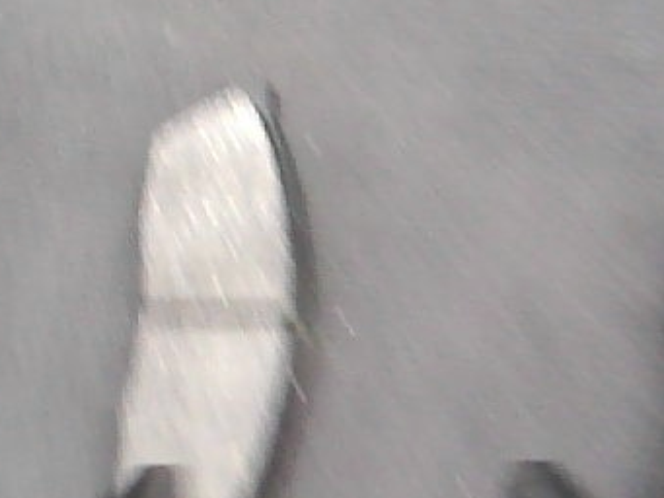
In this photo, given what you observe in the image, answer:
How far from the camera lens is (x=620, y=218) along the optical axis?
8.23 inches

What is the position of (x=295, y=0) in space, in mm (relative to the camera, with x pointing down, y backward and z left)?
(-59, -235, 9)

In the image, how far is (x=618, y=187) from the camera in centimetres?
21.0

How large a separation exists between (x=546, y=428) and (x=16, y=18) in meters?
0.16

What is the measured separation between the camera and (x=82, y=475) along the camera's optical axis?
22.2cm

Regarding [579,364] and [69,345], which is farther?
[69,345]

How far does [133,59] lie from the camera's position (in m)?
0.24

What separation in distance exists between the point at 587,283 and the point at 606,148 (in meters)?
0.03

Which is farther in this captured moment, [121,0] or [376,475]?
[121,0]

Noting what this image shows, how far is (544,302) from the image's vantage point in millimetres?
208

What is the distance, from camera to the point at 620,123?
0.21 meters

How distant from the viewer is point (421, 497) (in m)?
0.20

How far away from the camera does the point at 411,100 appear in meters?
0.22

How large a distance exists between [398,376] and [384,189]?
1.68 inches

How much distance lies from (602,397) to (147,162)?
0.388 feet

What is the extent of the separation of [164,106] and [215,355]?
0.213ft

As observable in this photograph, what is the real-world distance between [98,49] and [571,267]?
0.13 m

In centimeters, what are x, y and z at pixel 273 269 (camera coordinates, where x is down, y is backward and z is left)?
(0.4, -21.1, 1.3)

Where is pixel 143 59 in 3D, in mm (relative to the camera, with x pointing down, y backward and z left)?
(-46, -240, 46)

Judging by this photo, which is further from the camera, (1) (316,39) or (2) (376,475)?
(1) (316,39)

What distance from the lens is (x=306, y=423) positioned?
0.21 metres
